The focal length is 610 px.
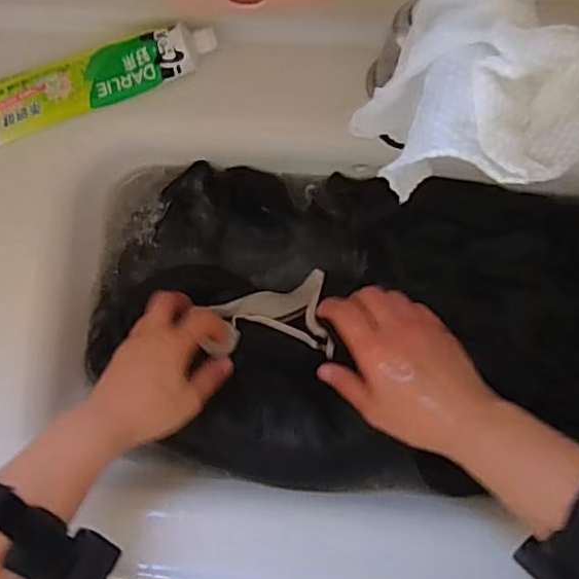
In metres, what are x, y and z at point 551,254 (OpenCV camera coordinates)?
(0.223, -0.030, 0.539)

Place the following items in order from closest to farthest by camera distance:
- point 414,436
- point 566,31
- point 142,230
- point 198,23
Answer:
point 566,31 → point 414,436 → point 198,23 → point 142,230

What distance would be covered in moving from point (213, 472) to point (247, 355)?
0.101 metres

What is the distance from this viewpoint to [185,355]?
17.88 inches

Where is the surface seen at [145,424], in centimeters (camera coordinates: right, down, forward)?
(-10.0, 9.3, 41.0)

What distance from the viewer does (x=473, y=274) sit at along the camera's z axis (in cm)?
53.6

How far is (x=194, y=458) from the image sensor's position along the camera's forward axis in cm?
49.8

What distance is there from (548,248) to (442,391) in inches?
7.81

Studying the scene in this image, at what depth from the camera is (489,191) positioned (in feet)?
1.748

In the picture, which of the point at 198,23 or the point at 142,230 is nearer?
the point at 198,23

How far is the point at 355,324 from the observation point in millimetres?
451

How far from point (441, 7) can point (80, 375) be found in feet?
1.309

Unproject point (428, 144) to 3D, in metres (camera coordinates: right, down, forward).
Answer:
(0.053, -0.056, 0.240)

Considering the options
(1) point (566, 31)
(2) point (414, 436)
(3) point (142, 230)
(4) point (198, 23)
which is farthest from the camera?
(3) point (142, 230)

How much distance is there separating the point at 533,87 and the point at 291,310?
1.009ft

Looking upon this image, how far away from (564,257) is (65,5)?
486mm

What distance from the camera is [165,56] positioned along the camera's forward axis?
48.1 centimetres

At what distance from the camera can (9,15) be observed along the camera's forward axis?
507 mm

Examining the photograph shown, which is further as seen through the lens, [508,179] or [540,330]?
[540,330]

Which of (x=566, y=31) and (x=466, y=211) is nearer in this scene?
(x=566, y=31)

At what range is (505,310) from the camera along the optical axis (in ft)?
1.749

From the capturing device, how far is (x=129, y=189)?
0.541 metres

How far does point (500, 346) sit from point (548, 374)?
0.148 feet
